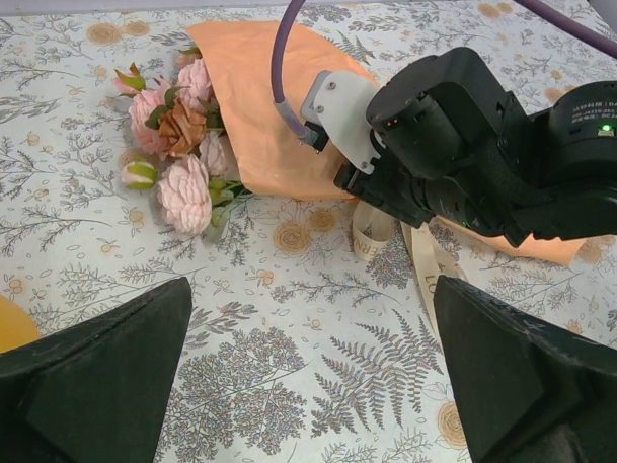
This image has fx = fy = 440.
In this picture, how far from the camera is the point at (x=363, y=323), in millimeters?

Roughly 425 mm from the viewpoint.

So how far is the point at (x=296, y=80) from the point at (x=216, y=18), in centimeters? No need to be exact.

Roughly 25 cm in a straight line.

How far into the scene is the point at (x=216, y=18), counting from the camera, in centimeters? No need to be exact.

The depth is 60 cm.

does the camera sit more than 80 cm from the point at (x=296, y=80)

nope

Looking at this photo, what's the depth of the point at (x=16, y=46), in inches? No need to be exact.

Approximately 20 in.

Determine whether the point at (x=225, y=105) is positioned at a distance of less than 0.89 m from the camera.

yep

